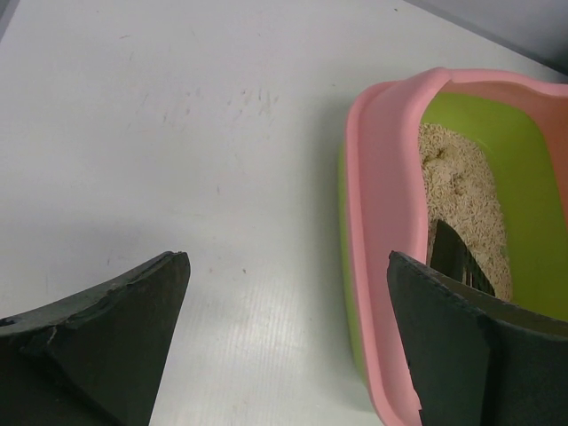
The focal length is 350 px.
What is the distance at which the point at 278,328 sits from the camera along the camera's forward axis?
36.6cm

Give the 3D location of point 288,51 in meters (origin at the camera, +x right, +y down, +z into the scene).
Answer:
(0.006, -0.207, 0.432)

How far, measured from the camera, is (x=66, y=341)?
0.071 meters

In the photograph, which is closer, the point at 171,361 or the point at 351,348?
the point at 171,361

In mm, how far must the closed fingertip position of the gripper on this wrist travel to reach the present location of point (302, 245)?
242

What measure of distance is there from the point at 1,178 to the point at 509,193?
0.575m

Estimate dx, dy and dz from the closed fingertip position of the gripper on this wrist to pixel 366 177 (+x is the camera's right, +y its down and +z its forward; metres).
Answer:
(0.076, -0.054, 0.171)

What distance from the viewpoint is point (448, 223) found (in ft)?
1.391

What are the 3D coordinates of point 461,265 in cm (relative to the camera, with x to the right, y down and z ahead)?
(18.7, 5.2, 36.5)

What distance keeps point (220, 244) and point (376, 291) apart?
0.539ft

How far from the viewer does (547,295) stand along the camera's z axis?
400 mm

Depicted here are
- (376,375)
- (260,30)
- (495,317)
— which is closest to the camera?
(495,317)

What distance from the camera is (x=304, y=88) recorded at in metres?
0.428

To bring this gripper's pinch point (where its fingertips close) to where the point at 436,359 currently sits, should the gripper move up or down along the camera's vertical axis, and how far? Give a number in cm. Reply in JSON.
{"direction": "down", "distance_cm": 2.3}

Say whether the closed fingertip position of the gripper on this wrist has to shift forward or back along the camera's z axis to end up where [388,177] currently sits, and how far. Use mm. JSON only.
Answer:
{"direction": "forward", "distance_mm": 148}

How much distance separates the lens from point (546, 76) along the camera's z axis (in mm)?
558

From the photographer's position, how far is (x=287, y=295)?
37.6cm

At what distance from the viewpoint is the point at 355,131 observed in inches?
13.24

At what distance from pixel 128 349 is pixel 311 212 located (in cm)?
31.4

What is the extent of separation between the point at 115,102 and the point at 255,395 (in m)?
0.335

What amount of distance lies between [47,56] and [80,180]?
0.136 meters

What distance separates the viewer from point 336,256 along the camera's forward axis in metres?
0.399

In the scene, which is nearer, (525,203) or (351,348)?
(351,348)

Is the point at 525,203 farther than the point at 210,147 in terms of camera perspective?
Yes

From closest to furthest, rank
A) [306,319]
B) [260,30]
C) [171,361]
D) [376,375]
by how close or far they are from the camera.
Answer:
1. [376,375]
2. [171,361]
3. [306,319]
4. [260,30]

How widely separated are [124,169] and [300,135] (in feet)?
0.650

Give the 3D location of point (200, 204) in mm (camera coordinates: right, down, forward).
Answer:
(-89, -13, 367)
